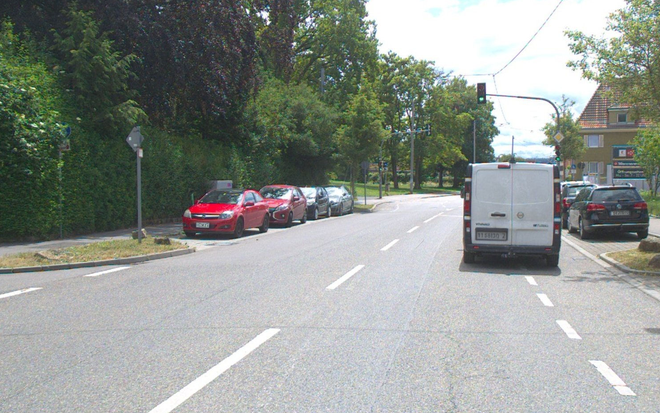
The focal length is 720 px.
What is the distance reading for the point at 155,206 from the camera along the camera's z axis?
25613mm

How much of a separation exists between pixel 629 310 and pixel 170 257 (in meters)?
10.3

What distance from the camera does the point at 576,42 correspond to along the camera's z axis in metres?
13.9

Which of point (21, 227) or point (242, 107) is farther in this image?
point (242, 107)

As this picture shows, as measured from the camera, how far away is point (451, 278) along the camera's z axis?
39.0ft

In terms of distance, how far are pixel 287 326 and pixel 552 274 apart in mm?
6508

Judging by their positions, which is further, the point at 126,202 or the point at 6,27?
the point at 126,202

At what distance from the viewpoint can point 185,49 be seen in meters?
26.1

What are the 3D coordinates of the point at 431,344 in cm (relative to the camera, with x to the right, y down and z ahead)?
(99, 129, 706)

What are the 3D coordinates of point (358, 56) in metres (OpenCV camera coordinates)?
(2.15, -10.74, 53.56)

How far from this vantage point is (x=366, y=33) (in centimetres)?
5849

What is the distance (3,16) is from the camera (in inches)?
928

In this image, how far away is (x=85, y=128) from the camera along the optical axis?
21620mm

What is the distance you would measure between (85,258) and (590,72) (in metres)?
11.0

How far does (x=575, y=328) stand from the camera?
25.9 feet

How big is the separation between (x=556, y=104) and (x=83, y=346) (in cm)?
3557

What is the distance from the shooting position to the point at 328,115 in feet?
139

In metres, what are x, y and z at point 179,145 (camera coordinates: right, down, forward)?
(-6.06, -2.33, 28.89)

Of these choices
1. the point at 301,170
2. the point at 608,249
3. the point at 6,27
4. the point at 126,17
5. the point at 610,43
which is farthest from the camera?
the point at 301,170

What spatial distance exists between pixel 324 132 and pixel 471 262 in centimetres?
2906

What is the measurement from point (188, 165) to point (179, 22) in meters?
5.26

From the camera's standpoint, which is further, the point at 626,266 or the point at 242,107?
the point at 242,107

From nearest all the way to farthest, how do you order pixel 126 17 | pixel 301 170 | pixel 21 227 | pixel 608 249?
pixel 608 249
pixel 21 227
pixel 126 17
pixel 301 170
